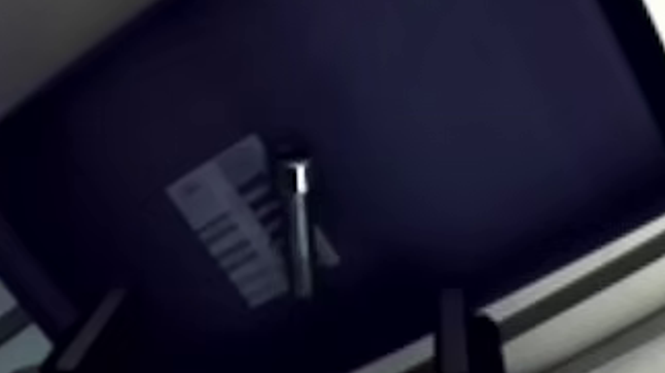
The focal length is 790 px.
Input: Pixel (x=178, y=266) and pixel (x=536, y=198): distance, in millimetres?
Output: 119
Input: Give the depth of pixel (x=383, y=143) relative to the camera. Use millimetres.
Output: 239
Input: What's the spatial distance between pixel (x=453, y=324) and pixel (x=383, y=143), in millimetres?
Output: 99
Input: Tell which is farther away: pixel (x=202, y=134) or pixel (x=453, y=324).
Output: pixel (x=202, y=134)
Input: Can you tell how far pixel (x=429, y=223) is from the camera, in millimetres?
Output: 248
